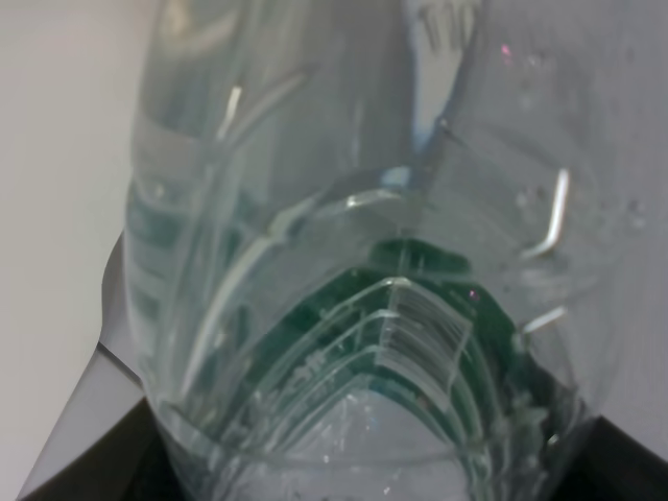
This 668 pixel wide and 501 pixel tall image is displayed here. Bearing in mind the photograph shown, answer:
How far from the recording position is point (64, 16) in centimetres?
18.6

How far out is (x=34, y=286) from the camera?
236 millimetres

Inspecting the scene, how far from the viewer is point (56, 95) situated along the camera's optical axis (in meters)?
0.199

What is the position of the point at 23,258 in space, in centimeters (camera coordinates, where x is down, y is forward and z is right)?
(0.1, 22.5, -10.9)

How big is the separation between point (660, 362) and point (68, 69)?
255 millimetres

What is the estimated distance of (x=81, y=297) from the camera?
266 mm

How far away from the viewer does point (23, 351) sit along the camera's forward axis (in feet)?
0.826

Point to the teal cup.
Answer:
(418,303)

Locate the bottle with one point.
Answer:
[355,209]

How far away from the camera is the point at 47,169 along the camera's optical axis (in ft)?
0.697

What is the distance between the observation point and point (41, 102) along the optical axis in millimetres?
195

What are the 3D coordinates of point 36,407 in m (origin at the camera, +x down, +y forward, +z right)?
(0.068, 0.283, -0.131)

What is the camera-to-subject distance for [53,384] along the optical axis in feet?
0.934
